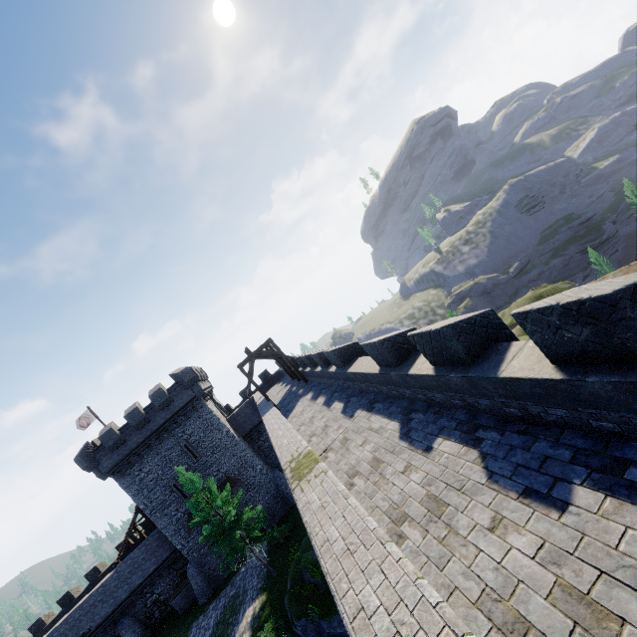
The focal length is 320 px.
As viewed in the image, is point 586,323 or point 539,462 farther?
point 539,462

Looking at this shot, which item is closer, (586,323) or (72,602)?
(586,323)

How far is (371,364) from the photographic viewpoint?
443 inches

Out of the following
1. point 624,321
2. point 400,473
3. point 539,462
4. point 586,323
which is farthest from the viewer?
point 400,473

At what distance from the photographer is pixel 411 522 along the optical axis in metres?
5.57

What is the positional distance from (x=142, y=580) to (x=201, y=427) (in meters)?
15.4

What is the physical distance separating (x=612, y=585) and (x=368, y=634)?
243cm

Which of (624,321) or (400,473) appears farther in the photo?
(400,473)

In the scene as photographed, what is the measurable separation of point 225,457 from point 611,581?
105ft

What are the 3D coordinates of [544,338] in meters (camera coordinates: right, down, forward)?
(3.10, 0.28, 4.36)

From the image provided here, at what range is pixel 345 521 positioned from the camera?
5.09 m

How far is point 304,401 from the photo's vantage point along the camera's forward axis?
1925 centimetres

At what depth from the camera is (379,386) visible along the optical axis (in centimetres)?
1082

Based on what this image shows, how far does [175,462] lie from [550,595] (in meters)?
32.4

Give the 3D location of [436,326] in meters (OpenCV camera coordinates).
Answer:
(2.36, 0.17, 6.36)

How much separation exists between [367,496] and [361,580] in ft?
10.7

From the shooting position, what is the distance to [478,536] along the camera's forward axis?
4453 millimetres

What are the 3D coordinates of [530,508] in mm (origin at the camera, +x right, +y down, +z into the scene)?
(2853, 2558, 4297)

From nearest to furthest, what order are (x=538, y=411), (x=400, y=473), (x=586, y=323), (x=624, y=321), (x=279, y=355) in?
(x=624, y=321) → (x=586, y=323) → (x=538, y=411) → (x=400, y=473) → (x=279, y=355)

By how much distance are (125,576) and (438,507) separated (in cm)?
3818

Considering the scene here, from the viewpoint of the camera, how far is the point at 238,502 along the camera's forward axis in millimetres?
23141

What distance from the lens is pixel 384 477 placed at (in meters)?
7.19

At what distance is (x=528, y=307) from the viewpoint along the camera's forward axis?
4340mm
